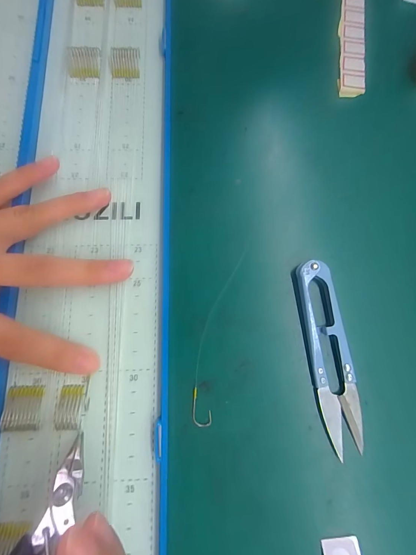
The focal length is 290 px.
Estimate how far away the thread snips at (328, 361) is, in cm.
16.4
